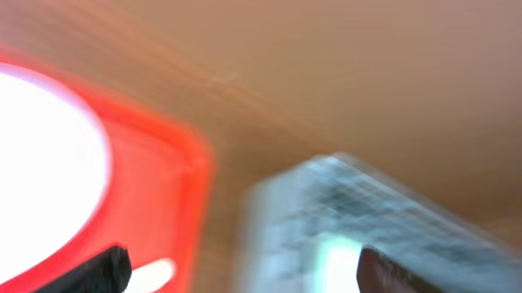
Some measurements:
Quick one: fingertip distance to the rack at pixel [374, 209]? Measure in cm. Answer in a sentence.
The rack at pixel [374, 209] sits 32.9cm from the gripper's fingertips.
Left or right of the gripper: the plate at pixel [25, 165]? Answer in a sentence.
To reach the plate at pixel [25, 165], the hand has to go left.
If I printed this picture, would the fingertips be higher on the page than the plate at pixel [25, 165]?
No.
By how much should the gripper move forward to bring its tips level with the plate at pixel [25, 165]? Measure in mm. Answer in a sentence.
Depth-wise, along the approach, the plate at pixel [25, 165] lies in front of the fingers by 153mm.
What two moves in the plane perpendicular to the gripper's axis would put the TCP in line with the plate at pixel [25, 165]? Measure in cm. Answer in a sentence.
The in-plane displacement from the gripper axis to the plate at pixel [25, 165] amounts to 19.6cm left and 4.2cm down.
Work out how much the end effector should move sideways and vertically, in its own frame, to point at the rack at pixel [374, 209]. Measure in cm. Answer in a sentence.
Aligning the claw with the rack at pixel [374, 209] in gripper coordinates takes 17.5cm right and 14.6cm down.
